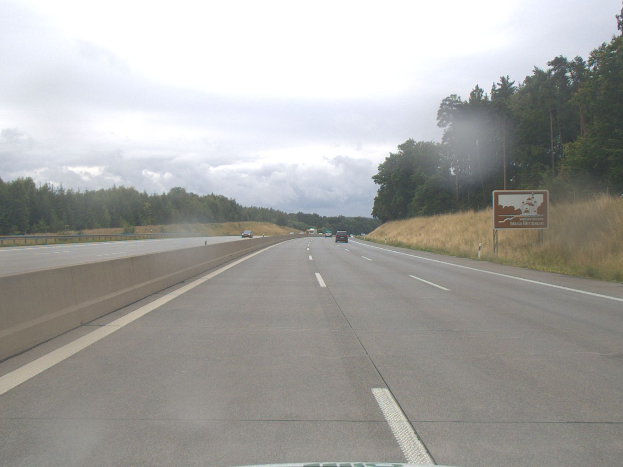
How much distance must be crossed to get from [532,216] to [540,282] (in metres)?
21.6

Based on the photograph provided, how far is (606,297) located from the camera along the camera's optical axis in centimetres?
1601

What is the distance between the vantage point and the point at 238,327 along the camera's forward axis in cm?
989

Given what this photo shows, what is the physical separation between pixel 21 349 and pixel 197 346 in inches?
82.8

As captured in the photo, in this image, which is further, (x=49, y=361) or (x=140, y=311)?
(x=140, y=311)

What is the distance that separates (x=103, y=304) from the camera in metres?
11.1

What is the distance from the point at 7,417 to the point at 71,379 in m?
1.21

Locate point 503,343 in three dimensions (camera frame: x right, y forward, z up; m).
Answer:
(2.73, 8.94, -1.49)

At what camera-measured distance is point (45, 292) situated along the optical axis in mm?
8762

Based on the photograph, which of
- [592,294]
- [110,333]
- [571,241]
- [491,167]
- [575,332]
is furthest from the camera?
[491,167]

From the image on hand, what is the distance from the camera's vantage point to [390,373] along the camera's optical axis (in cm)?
686

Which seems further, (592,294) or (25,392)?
(592,294)

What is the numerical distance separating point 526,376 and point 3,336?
233 inches

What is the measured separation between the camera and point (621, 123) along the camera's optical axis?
188 ft

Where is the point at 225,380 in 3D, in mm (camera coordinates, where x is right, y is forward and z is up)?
(-880, 6485, -1435)

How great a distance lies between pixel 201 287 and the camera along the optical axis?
669 inches

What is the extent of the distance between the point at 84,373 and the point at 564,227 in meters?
37.4

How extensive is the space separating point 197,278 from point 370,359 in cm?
1266

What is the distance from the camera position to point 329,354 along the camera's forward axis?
7.88 meters

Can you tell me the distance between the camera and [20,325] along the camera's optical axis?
7.85 metres

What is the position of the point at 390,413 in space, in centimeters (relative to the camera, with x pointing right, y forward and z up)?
(68, 538, -146)

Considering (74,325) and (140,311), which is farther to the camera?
(140,311)

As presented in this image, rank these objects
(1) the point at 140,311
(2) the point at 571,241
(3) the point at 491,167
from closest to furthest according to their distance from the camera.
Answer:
1. (1) the point at 140,311
2. (2) the point at 571,241
3. (3) the point at 491,167
